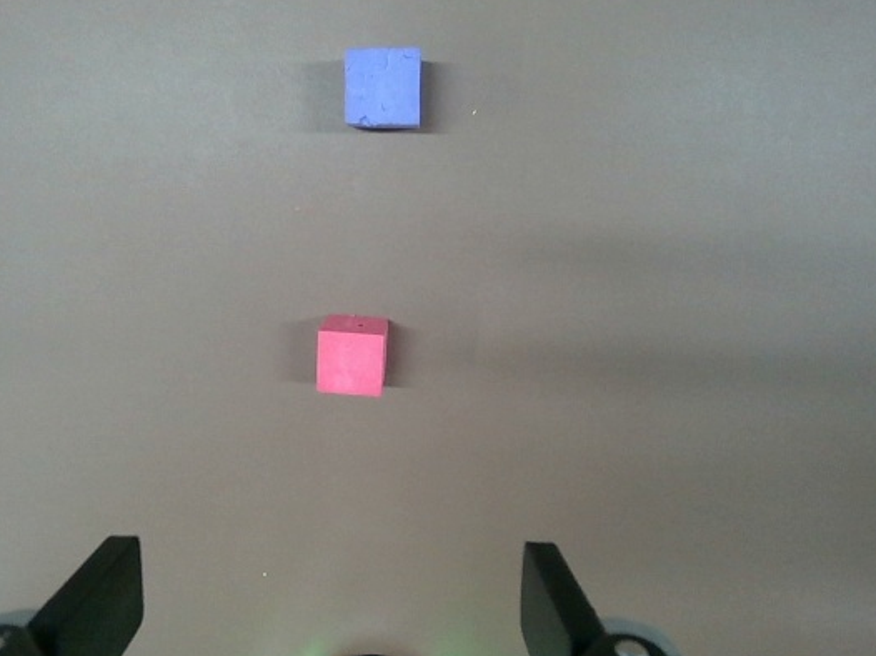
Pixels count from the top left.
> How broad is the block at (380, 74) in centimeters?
about 6.1 cm
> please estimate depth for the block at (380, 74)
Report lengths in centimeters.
about 52.1 cm
